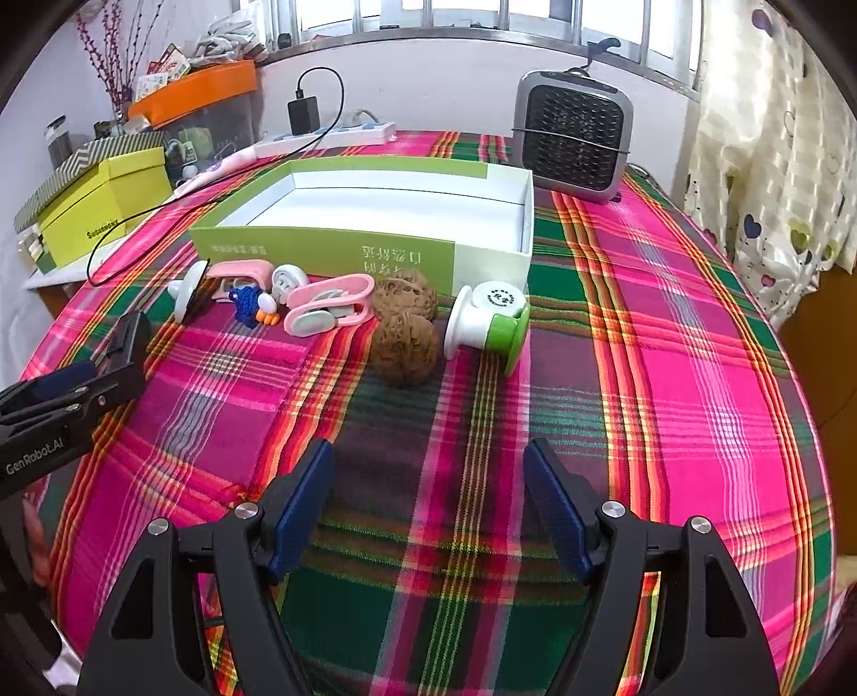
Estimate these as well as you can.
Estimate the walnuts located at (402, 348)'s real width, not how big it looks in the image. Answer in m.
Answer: 0.024 m.
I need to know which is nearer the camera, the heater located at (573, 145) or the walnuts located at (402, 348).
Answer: The walnuts.
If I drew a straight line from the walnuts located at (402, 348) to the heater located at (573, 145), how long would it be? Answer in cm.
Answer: 27.0 cm.
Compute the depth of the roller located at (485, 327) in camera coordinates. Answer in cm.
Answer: 13.3 cm.
